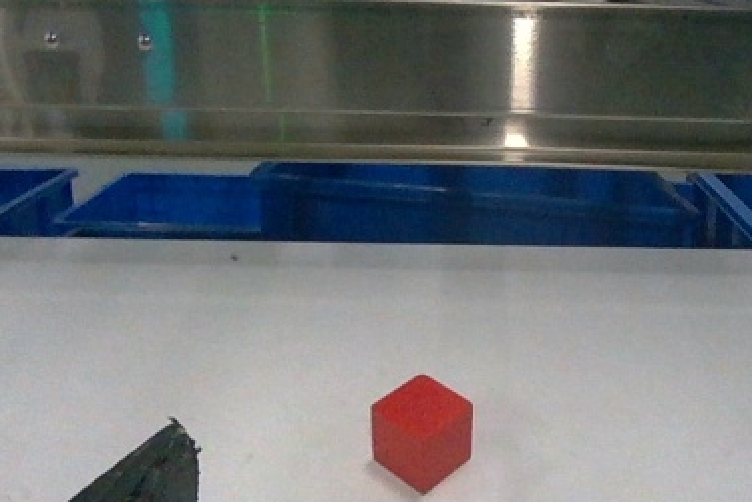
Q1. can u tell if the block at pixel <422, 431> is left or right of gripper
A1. Left.

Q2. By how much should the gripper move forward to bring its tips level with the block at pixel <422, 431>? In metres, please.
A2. 0.203 m.

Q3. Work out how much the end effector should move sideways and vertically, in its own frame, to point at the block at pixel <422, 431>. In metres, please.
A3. Left: 0.028 m, then down: 0.170 m.

